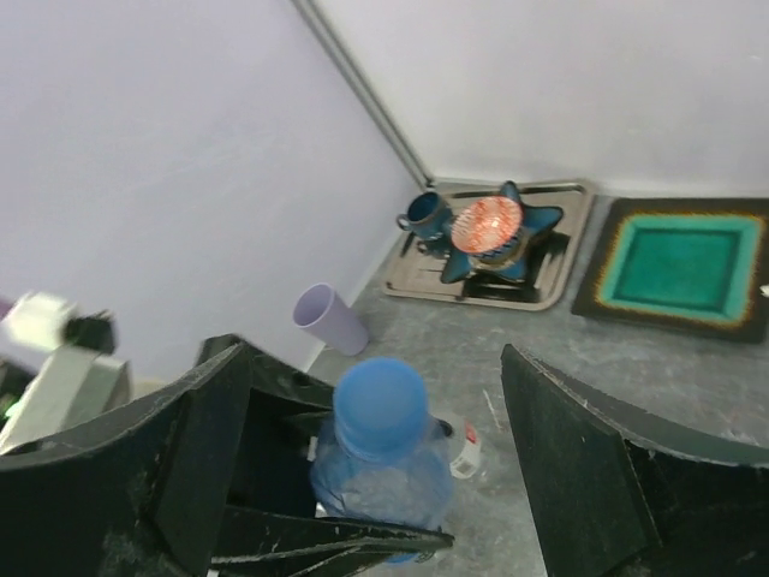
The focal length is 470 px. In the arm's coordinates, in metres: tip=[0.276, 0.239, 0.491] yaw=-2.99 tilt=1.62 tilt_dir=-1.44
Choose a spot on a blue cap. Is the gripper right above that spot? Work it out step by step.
Blue cap: at (380, 396)
Spot straight below the gripper: (412, 389)
Error right in the picture ~ -0.010 m
Error up in the picture ~ -0.001 m
Picture right, in the arm's axes = (cos(yaw), sin(yaw)) = (cos(-2.99), sin(-2.99)) = (-0.989, -0.151)
Picture up, in the arm's axes = (-sin(yaw), cos(yaw)) = (0.151, -0.989)
Move = error right * picture right + error up * picture up = -0.010 * (-0.989, -0.151) + (-0.001) * (0.151, -0.989) = (0.010, 0.002) m
Goal = tip + move = (0.276, 0.239) + (0.010, 0.002) = (0.286, 0.241) m
Distance to move = sqrt(0.010**2 + 0.002**2) = 0.010 m
Lined up (within 0.02 m)? 0.010 < 0.02, so yes
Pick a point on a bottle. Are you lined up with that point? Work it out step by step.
Bottle: at (380, 468)
Spot straight below the gripper: (412, 389)
Error right in the picture ~ -0.028 m
Error up in the picture ~ -0.014 m
Picture right, in the arm's axes = (cos(yaw), sin(yaw)) = (cos(-2.99), sin(-2.99)) = (-0.989, -0.151)
Picture up, in the arm's axes = (-sin(yaw), cos(yaw)) = (0.151, -0.989)
Move = error right * picture right + error up * picture up = -0.028 * (-0.989, -0.151) + (-0.014) * (0.151, -0.989) = (0.026, 0.018) m
Goal = tip + move = (0.276, 0.239) + (0.026, 0.018) = (0.302, 0.257) m
Distance to move = sqrt(0.026**2 + 0.018**2) = 0.032 m
Lined up (within 0.02 m)? 0.032 >= 0.02, so no
